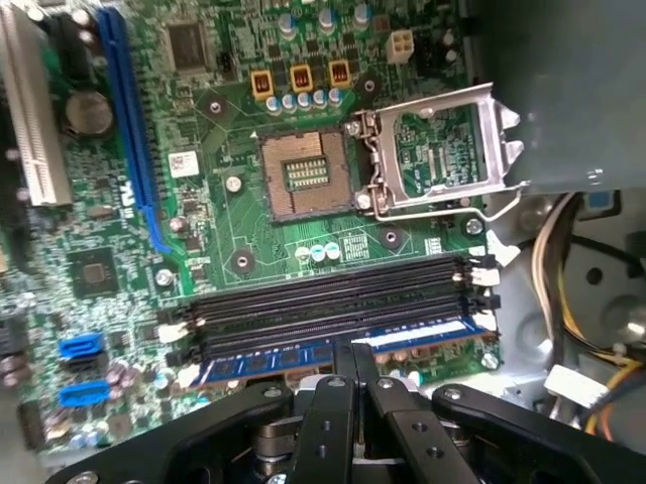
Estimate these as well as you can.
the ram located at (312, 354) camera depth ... 18.6 cm
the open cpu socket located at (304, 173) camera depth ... 19.4 cm
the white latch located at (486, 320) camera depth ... 19.1 cm
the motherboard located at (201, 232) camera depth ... 19.4 cm
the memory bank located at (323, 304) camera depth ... 19.7 cm
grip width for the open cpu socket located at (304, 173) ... 4.0 cm
